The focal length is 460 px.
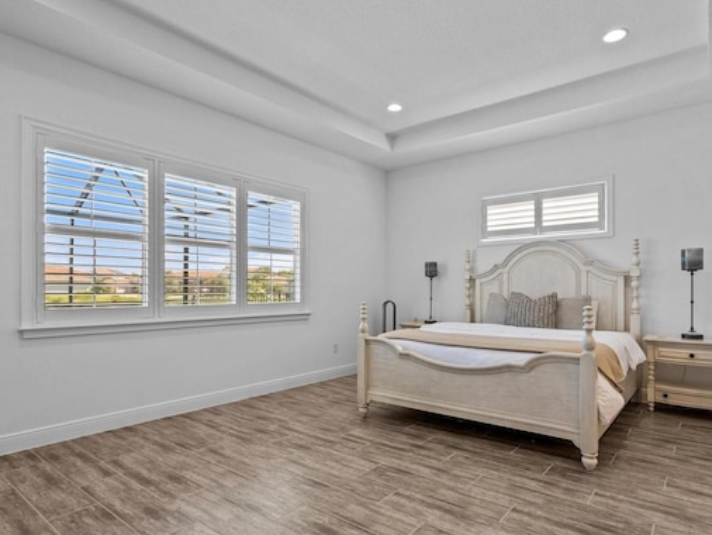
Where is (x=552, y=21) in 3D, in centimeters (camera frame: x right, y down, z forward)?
(134, -166, 313)

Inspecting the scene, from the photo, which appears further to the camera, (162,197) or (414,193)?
(414,193)

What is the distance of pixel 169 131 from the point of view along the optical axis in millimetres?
4040

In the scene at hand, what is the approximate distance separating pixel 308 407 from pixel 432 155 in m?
3.30

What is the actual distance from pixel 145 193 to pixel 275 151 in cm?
148

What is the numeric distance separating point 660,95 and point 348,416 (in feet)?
12.5

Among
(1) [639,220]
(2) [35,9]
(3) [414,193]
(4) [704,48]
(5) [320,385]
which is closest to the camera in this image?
(2) [35,9]

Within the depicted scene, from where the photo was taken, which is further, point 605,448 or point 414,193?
point 414,193

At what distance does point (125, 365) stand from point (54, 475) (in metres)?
1.08

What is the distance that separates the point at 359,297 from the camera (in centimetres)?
584

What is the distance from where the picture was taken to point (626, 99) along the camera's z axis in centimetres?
391

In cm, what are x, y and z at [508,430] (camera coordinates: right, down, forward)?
(118, 125, 339)

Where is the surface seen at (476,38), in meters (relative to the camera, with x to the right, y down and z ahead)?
(0.88, -1.65, 3.38)

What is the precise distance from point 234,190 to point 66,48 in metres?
1.62

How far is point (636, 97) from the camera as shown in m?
3.88

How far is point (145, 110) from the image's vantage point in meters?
3.89

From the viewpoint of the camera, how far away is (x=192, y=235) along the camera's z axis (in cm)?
414

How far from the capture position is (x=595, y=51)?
3506 mm

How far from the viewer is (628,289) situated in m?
4.27

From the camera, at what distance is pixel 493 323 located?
480 centimetres

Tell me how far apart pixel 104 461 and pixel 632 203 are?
485 centimetres

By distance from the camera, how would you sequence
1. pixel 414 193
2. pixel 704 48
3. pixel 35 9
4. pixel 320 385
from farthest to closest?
pixel 414 193 > pixel 320 385 > pixel 704 48 > pixel 35 9
